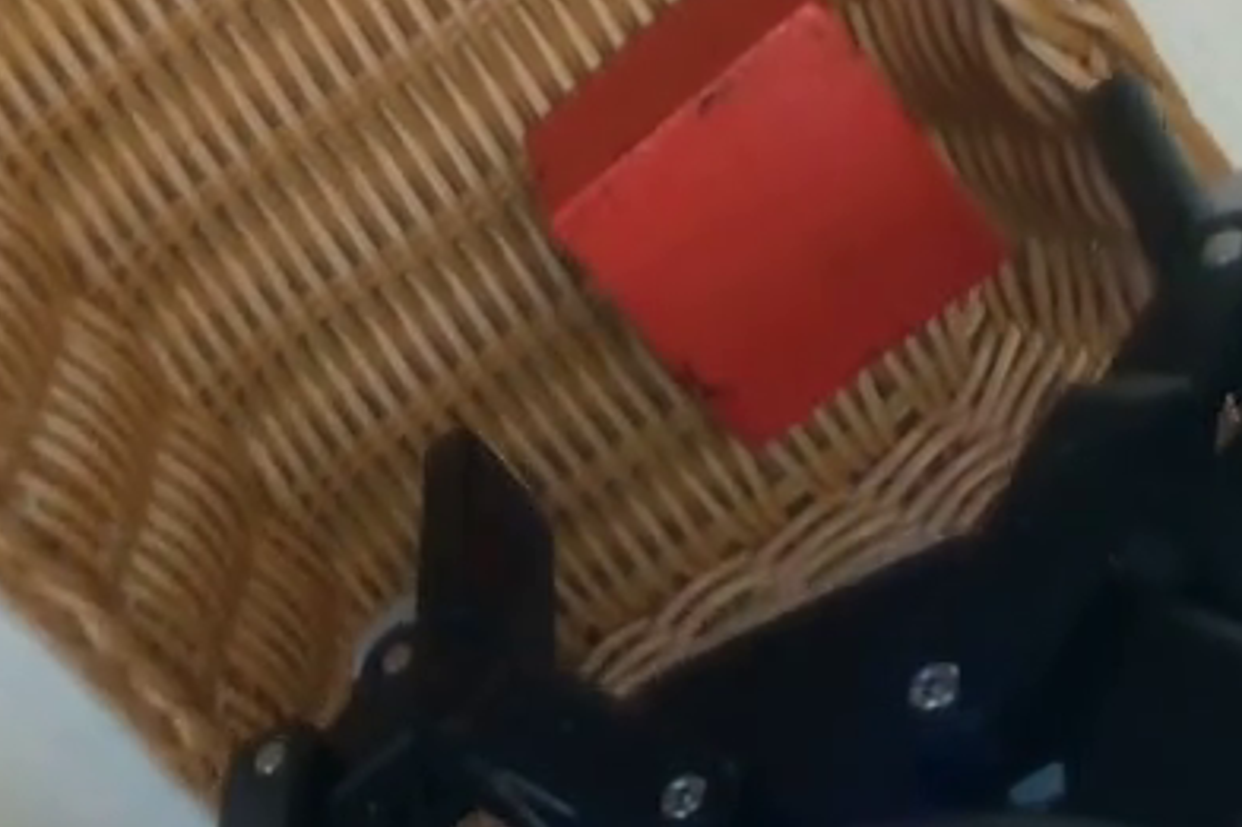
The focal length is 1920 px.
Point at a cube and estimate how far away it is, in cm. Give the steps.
Location: (761, 185)
Edges: (623, 314), (893, 89)
Size in pixels = √((893 − 623)² + (314 − 89)²) = 351 px
Actual size ≈ 4.9 cm
Depth = focal length × actual size ÷ size in pixels = 1920 × 4.9 ÷ 351 = 26.8 cm
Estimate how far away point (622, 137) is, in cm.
27.9
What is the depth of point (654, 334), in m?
0.285
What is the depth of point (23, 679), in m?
0.388
